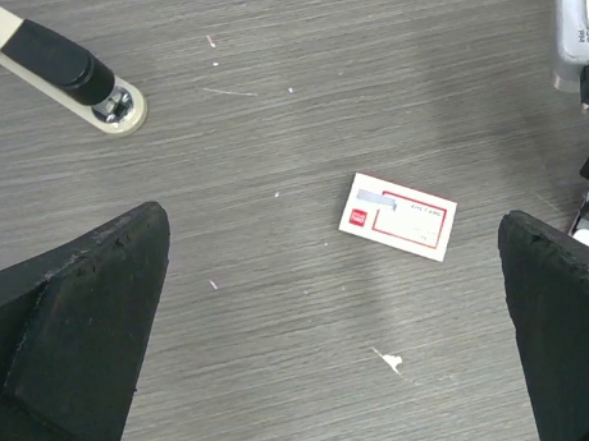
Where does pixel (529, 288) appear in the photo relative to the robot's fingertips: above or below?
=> below
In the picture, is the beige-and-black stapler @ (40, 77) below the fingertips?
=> no
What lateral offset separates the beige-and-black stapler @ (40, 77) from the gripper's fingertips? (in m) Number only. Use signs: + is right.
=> -0.166
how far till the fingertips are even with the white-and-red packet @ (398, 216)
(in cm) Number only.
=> 11.1
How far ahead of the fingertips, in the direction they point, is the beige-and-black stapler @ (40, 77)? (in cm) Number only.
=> 15.0
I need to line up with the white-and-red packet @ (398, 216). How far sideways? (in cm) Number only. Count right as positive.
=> 4.0
